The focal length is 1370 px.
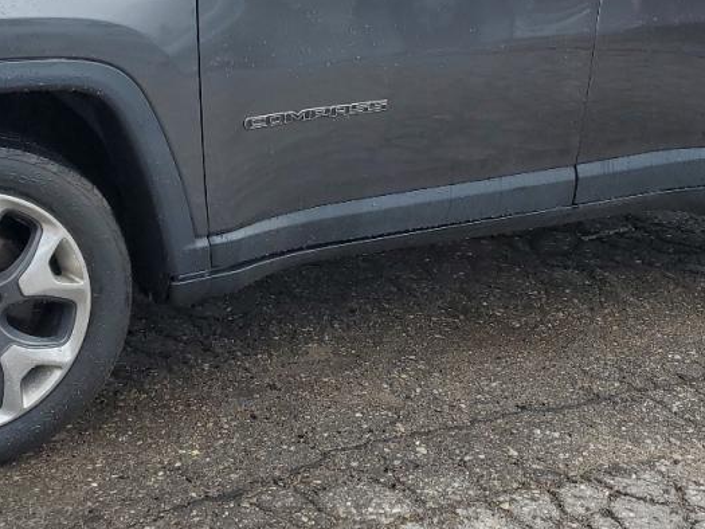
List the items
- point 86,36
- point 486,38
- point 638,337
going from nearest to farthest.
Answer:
point 86,36
point 486,38
point 638,337

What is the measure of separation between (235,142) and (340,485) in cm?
85

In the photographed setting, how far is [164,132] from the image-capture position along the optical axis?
3.18m

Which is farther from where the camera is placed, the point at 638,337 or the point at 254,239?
the point at 638,337

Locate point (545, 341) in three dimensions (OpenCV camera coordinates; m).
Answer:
(0.58, 0.23, 4.21)

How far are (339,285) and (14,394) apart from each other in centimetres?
156

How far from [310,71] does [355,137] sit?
0.77ft

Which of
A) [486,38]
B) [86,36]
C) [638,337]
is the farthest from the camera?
[638,337]

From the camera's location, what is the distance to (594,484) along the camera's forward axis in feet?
11.1

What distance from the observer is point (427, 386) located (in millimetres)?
3847

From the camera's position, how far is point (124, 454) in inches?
133

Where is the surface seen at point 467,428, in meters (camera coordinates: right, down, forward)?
(0.29, 0.42, 3.61)

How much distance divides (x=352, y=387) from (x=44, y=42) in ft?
4.46

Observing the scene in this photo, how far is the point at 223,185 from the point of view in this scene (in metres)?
3.33

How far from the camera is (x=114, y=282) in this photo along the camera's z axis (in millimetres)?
3257

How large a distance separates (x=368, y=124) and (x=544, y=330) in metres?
1.12

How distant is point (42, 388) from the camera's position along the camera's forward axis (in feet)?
10.6

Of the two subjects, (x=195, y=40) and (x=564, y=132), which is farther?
(x=564, y=132)

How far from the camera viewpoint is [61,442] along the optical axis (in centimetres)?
341

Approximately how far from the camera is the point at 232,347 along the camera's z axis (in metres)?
4.02

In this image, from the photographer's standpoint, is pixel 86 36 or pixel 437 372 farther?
pixel 437 372

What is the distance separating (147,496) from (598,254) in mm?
2329

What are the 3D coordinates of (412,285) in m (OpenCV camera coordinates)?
(0.20, 0.07, 4.58)
